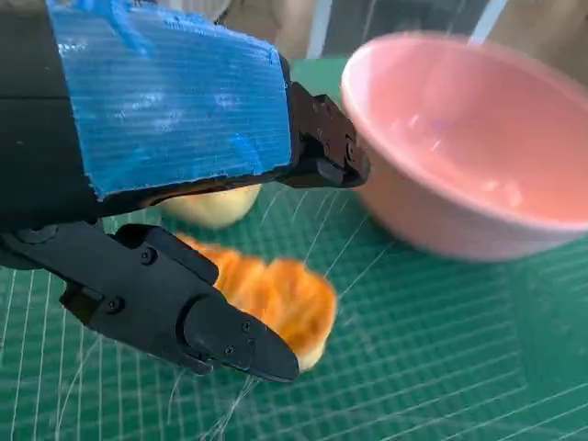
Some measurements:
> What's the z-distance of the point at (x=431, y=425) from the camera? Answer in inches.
8.0 inches from the camera.
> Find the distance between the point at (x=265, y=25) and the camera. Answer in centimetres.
173.3 centimetres.
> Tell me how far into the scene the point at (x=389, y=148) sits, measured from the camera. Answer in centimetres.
It's roughly 19.6 centimetres from the lens.
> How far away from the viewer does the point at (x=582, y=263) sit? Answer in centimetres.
Somewhere near 29.5 centimetres.
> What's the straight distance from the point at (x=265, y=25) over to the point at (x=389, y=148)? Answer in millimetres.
About 1799 millimetres apart.
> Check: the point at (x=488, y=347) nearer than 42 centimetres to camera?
Yes
